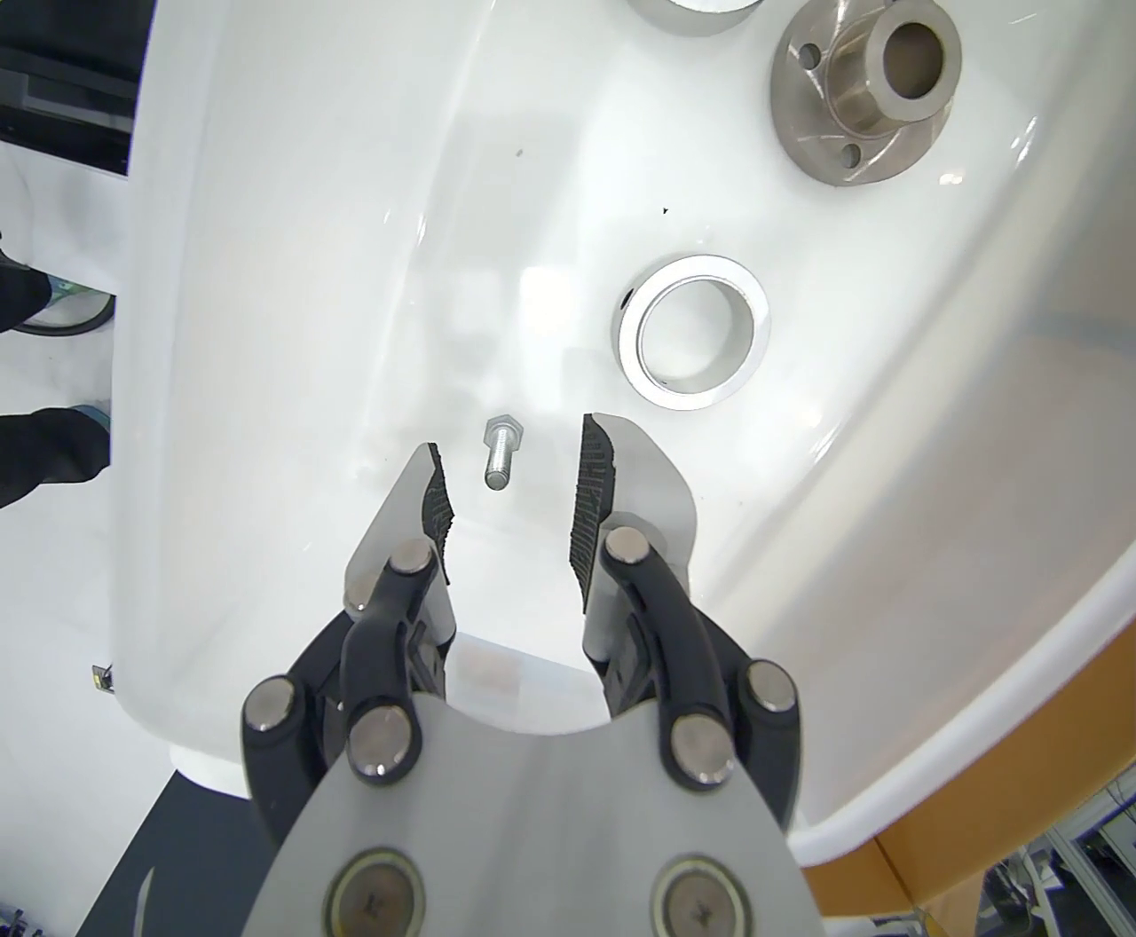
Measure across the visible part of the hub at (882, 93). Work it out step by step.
Real span ≈ 4.8 cm
Edges: (769, 93), (954, 93)
Apparent span = 954 - 769 = 185 px
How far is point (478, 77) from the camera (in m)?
0.117
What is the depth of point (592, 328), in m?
0.147
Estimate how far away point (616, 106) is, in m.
0.119
